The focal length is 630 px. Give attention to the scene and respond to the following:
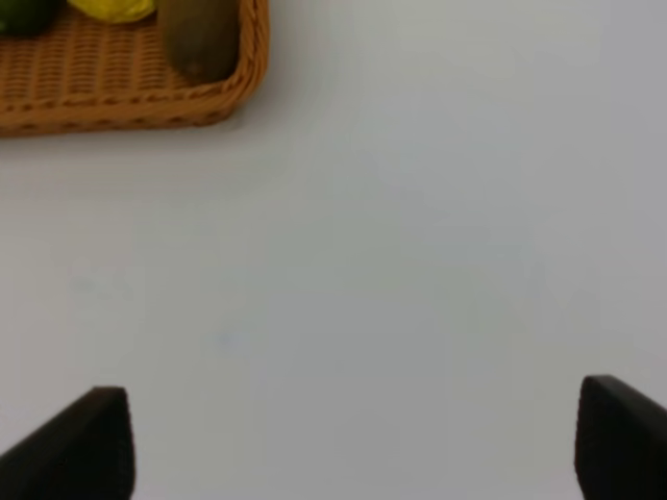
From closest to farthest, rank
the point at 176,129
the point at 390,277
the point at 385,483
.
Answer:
the point at 385,483
the point at 390,277
the point at 176,129

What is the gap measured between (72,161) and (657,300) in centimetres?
39.9

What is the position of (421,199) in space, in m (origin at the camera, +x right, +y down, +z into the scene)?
(0.061, -0.037, 0.424)

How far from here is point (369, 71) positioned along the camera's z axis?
0.465m

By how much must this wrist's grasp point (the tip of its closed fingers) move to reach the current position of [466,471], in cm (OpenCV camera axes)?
(7.2, 9.3, 24.0)

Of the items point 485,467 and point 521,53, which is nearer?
point 485,467

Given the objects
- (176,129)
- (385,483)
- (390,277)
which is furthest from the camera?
(176,129)

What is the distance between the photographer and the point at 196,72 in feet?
1.384

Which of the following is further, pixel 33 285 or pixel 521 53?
pixel 521 53

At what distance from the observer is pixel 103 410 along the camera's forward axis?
10.7cm

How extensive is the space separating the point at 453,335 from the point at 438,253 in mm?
55

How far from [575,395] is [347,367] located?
0.135 metres

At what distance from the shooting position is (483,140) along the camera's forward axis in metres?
0.439

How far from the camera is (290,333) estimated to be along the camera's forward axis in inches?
15.51

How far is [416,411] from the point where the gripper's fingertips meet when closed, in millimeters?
264

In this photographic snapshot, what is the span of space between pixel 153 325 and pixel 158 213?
7.9 centimetres

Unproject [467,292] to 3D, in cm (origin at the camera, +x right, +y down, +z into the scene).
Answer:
(8.6, 2.4, 39.8)

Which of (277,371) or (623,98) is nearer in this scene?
(277,371)

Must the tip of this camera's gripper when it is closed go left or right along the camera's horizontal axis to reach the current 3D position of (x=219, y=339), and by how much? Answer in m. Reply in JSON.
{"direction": "left", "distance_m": 0.075}

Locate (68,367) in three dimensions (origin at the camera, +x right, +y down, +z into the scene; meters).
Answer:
(-0.164, 0.070, 0.394)

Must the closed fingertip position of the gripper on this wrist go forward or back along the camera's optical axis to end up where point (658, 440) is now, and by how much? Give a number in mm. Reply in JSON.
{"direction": "back", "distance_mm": 28}

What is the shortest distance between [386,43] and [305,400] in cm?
27.0

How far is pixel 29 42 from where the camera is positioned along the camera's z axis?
487 mm

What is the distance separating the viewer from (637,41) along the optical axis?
0.464m

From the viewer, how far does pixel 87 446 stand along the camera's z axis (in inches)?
3.98

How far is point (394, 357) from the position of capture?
1.263 ft

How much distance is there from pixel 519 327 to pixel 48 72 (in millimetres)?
383
